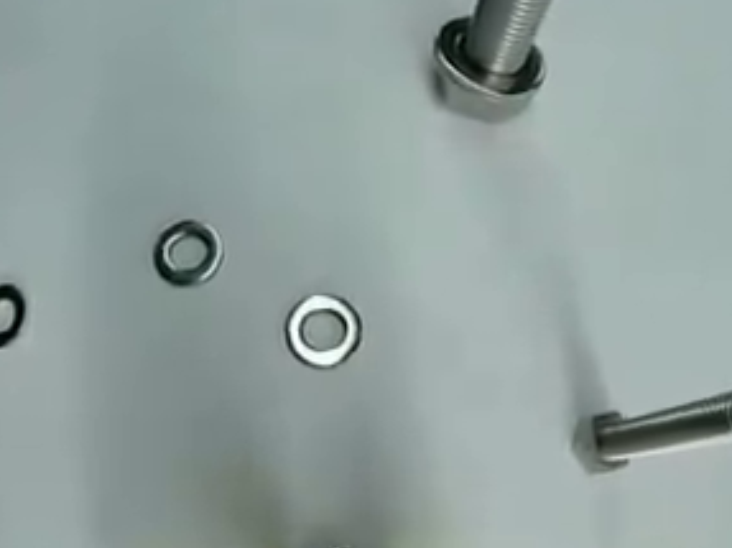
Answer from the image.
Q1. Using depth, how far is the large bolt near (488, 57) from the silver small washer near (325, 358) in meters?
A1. about 0.099 metres

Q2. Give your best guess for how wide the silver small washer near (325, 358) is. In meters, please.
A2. about 0.018 metres

